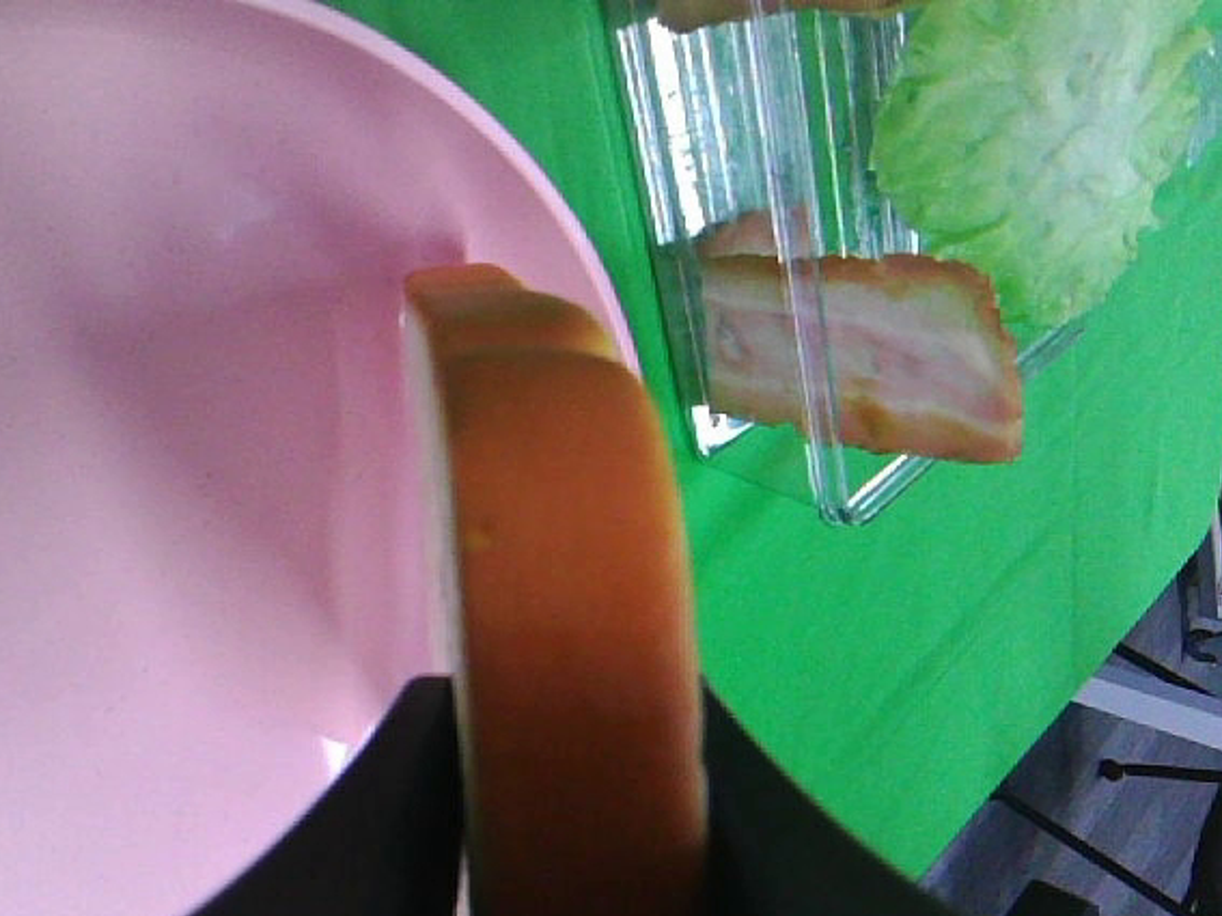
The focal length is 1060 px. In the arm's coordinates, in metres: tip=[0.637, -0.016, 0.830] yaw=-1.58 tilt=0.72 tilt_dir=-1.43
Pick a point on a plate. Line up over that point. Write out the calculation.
Plate: at (147, 216)
Spot straight below the gripper: (189, 538)
Error right in the image ≈ -0.004 m
Error up in the image ≈ 0.055 m
Image right, in the arm's axes = (cos(yaw), sin(yaw)) = (cos(-1.58), sin(-1.58)) = (-0.009, -1.000)
Image up, in the arm's axes = (-sin(yaw), cos(yaw)) = (1.000, -0.009)
Move = error right * image right + error up * image up = -0.004 * (-0.009, -1.000) + 0.055 * (1.000, -0.009) = (0.055, 0.004) m
Target = tip + move = (0.637, -0.016) + (0.055, 0.004) = (0.692, -0.012) m
Length of the move = sqrt(0.055^2 + 0.004^2) = 0.055 m
Lined up to begin with (within 0.02 m)? 0.055 >= 0.02, so no
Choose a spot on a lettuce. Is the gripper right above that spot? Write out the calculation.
Lettuce: at (1033, 128)
Spot straight below the gripper: (189, 538)
Error right in the image ≈ 0.228 m
Error up in the image ≈ 0.079 m
Image right, in the arm's axes = (cos(yaw), sin(yaw)) = (cos(-1.58), sin(-1.58)) = (-0.009, -1.000)
Image up, in the arm's axes = (-sin(yaw), cos(yaw)) = (1.000, -0.009)
Move = error right * image right + error up * image up = 0.228 * (-0.009, -1.000) + 0.079 * (1.000, -0.009) = (0.077, -0.229) m
Target = tip + move = (0.637, -0.016) + (0.077, -0.229) = (0.714, -0.245) m
Length of the move = sqrt(0.077^2 + (-0.229)^2) = 0.242 m
Lined up (within 0.02 m)? 0.242 >= 0.02, so no
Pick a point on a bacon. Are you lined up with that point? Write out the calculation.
Bacon: at (923, 350)
Spot straight below the gripper: (189, 538)
Error right in the image ≈ 0.123 m
Error up in the image ≈ 0.032 m
Image right, in the arm's axes = (cos(yaw), sin(yaw)) = (cos(-1.58), sin(-1.58)) = (-0.009, -1.000)
Image up, in the arm's axes = (-sin(yaw), cos(yaw)) = (1.000, -0.009)
Move = error right * image right + error up * image up = 0.123 * (-0.009, -1.000) + 0.032 * (1.000, -0.009) = (0.031, -0.123) m
Target = tip + move = (0.637, -0.016) + (0.031, -0.123) = (0.668, -0.139) m
Length of the move = sqrt(0.031^2 + (-0.123)^2) = 0.127 m
Lined up (within 0.02 m)? 0.127 >= 0.02, so no
